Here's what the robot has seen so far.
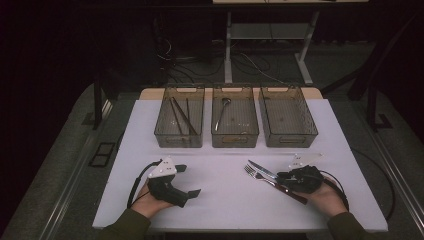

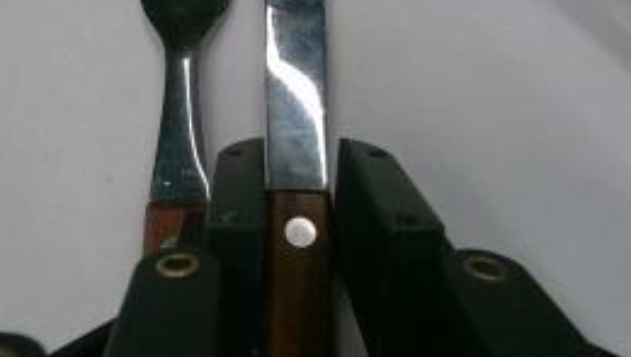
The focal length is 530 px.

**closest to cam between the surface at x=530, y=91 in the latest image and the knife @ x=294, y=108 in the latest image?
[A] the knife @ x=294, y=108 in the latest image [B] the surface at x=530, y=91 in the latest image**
[A] the knife @ x=294, y=108 in the latest image

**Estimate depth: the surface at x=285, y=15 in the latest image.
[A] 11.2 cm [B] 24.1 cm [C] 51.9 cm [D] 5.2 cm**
[A] 11.2 cm

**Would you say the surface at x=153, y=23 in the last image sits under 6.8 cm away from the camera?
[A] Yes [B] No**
[B] No

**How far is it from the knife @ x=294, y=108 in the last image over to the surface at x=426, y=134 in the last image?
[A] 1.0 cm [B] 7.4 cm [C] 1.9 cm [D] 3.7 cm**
[D] 3.7 cm

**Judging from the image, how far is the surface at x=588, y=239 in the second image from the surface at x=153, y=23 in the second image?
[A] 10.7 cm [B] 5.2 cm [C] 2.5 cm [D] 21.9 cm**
[A] 10.7 cm

